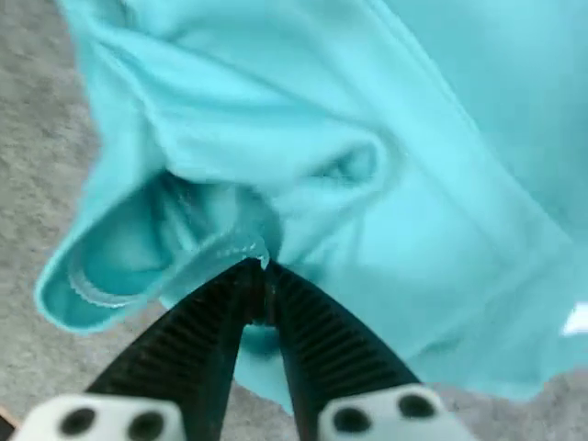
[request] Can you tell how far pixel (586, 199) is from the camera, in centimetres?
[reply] 11.8 cm
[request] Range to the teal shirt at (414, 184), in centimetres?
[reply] 11.8 cm
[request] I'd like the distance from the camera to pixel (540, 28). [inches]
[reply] 4.1 in
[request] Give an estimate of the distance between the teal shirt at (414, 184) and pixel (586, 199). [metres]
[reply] 0.049 m
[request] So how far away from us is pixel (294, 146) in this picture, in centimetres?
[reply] 11.0 cm
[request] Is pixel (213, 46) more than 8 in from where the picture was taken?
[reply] No
